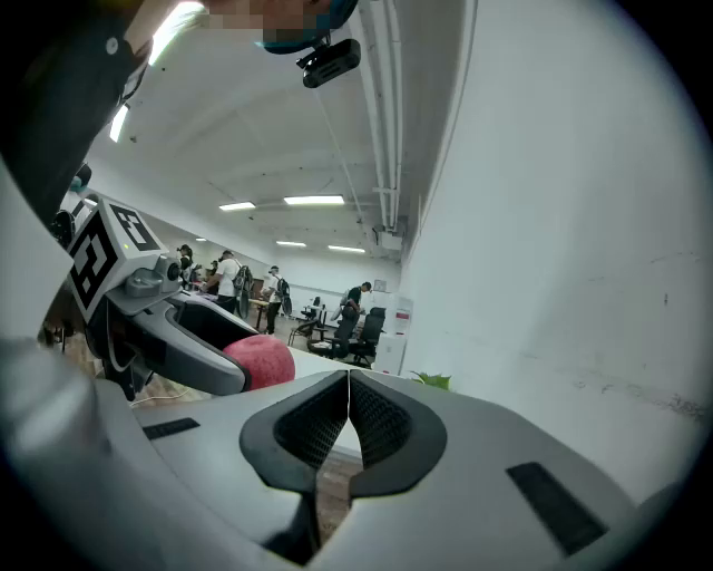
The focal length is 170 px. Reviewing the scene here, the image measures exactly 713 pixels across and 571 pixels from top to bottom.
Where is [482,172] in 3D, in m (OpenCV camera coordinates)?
(0.450, -0.403, 0.442)

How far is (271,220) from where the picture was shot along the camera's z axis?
486.7 cm

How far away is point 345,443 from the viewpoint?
36.4 centimetres

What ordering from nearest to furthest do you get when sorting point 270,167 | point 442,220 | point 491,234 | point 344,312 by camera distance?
1. point 491,234
2. point 442,220
3. point 344,312
4. point 270,167

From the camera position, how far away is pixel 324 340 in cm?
240.4

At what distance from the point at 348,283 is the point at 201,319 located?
16.730 ft

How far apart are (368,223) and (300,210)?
73.80 inches

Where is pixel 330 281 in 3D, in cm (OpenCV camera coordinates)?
(-77.8, -14.9, 518.1)

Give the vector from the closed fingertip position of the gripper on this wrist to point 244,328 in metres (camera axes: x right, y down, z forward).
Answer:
(-0.123, -0.004, 0.067)

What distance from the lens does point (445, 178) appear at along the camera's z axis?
97.1 cm

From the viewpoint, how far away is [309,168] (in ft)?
9.36

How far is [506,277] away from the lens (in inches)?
12.55

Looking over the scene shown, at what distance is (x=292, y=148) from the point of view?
235.4cm

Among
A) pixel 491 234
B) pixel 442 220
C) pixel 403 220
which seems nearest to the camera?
pixel 491 234

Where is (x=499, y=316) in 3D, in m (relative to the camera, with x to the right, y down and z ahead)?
(0.340, 0.070, 0.323)

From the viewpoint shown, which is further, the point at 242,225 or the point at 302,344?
the point at 242,225

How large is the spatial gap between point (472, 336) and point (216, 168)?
5159 mm

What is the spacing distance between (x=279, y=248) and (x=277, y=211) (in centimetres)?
127.4

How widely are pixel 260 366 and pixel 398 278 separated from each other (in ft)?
18.37

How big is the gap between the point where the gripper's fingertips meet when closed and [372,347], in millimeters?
2635

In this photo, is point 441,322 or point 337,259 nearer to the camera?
point 441,322

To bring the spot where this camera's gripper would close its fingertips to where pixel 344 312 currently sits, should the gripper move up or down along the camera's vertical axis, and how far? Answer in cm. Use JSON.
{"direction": "down", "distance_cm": 34.4}

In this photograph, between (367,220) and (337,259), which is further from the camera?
(337,259)

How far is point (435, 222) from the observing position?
49.82 inches

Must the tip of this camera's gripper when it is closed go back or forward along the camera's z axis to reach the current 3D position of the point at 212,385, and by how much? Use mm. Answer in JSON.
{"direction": "back", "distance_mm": 21}

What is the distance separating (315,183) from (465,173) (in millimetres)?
3442

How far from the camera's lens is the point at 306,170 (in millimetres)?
2891
